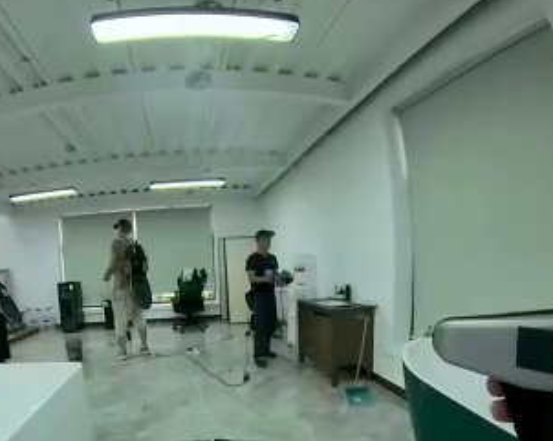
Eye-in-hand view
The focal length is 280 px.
Of the point at (453, 275) and the point at (409, 319), which has the smaller depth?
Looks like the point at (453, 275).
Distance from camera to the point at (0, 132): does it exceed 1 m? (Y/N)
Y.
Is the point at (325, 427) less than 3.2 m from the camera? (Y/N)
Y.
Range to the point at (293, 397)? No need to be exact.
Roughly 2.2 m.
For this image, determine the depth of the point at (4, 118). No need to be exact.
Somewhere near 1.9 m.
Find the depth of the point at (466, 282). No need to be exact.
It's about 2.1 m away.
